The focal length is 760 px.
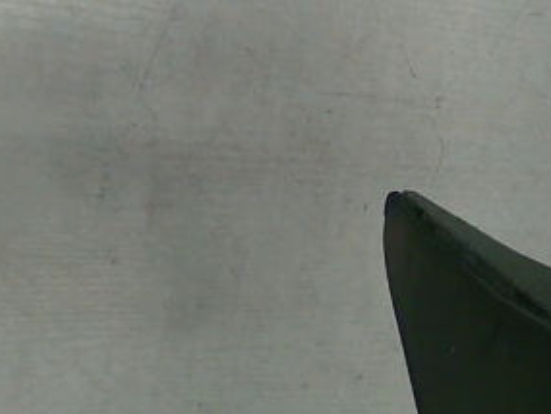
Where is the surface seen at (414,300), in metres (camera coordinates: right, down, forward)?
(0.023, 0.015, 0.134)

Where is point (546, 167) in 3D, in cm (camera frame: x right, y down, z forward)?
(11.9, -1.8, 34.9)

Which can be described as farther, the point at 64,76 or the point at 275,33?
the point at 275,33

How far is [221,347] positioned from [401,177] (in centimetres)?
10.3

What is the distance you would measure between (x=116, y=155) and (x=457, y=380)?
0.646 ft

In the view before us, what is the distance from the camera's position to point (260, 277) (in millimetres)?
316

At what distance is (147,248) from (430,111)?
5.14 inches

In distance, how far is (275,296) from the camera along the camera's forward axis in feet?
1.050

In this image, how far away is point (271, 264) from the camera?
316mm

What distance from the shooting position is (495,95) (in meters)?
0.333

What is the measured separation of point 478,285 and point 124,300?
0.709 ft

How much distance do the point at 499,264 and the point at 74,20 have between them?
206 millimetres

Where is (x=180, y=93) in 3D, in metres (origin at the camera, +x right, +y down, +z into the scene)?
(-0.036, -0.043, 0.288)

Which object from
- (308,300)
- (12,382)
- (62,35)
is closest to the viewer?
(62,35)

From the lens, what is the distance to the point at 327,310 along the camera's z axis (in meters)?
0.329

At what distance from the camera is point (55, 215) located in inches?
11.13

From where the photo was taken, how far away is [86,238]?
0.947 ft

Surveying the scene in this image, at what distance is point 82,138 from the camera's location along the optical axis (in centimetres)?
27.9

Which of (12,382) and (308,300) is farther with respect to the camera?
(308,300)

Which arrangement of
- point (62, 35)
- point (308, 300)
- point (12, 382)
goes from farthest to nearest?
point (308, 300) → point (12, 382) → point (62, 35)

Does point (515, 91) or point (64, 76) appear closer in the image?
point (64, 76)

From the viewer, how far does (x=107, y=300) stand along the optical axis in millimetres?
297

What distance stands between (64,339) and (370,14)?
0.176 metres
